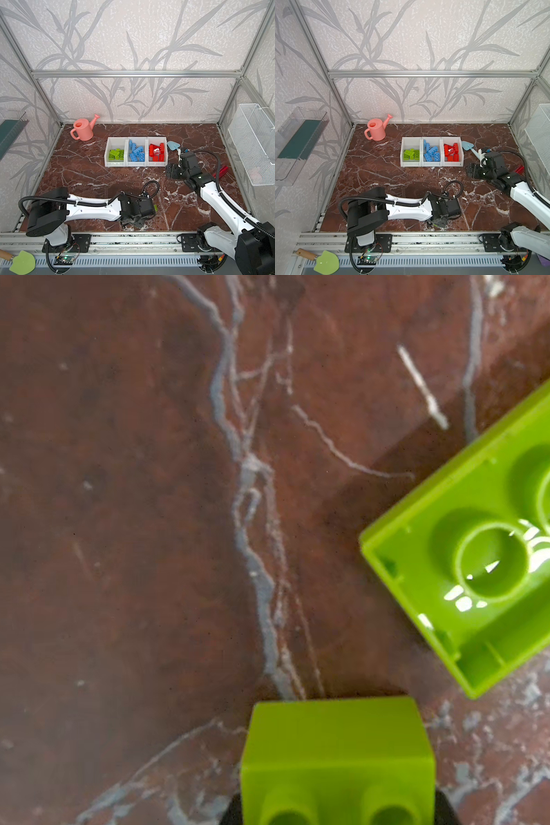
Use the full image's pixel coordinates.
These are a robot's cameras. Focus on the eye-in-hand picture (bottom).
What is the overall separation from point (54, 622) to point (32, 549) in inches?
0.53

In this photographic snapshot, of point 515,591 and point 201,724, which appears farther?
point 201,724

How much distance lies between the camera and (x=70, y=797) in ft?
0.344

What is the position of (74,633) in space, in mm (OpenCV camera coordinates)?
(-38, 15, 97)

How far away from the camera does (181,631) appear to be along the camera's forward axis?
3.70 inches

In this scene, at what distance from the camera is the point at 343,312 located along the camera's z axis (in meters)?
0.079

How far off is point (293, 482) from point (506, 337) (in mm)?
44

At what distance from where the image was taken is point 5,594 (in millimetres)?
97

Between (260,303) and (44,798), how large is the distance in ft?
0.335

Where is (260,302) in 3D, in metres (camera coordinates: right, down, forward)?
(-0.002, -0.039, 0.080)

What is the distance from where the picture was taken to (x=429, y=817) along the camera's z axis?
0.074 m

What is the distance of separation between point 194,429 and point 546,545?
0.211 ft

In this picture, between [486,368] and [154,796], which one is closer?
[486,368]

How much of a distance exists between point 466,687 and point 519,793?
0.127 ft

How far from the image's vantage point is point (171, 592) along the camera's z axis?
0.304 feet

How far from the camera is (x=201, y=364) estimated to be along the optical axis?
0.083 metres

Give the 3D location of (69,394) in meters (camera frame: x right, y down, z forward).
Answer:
(-0.035, -0.025, 0.087)

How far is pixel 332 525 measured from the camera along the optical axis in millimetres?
86

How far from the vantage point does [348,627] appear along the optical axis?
9.0 centimetres

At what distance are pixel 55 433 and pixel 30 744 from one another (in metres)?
0.059
